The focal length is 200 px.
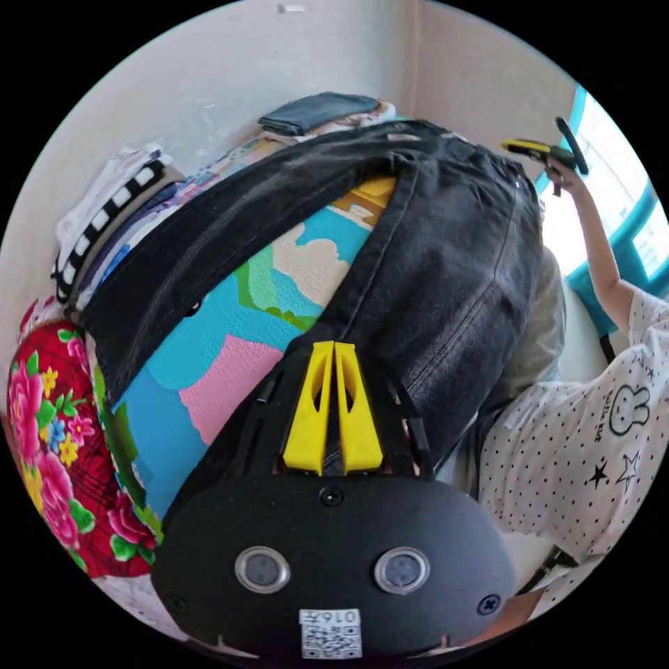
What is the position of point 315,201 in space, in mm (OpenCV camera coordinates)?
(-42, -255, 307)

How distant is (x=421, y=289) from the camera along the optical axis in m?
0.24

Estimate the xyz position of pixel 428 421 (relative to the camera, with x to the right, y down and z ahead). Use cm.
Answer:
(10.6, 9.4, 20.5)

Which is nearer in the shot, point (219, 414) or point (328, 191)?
point (219, 414)

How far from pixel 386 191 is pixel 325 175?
0.12m

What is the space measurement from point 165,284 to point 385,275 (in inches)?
15.62

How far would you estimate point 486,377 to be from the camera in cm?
21.6

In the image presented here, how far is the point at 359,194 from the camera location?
0.32 m

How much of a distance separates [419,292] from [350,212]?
0.20 metres

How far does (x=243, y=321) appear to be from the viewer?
25.9cm

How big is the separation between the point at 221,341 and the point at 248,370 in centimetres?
6.3

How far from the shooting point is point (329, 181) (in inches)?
12.03

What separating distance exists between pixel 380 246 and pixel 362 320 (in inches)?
4.73

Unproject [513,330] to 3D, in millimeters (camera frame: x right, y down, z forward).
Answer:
(272, -15, 231)

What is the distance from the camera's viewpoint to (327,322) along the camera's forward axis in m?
0.25

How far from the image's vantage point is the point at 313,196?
1.011 feet

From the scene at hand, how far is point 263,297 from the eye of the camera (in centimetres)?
26.7

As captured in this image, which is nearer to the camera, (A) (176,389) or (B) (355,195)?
(A) (176,389)

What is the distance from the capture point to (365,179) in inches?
12.90

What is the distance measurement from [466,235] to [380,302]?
0.21 m

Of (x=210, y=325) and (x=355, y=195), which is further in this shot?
(x=355, y=195)
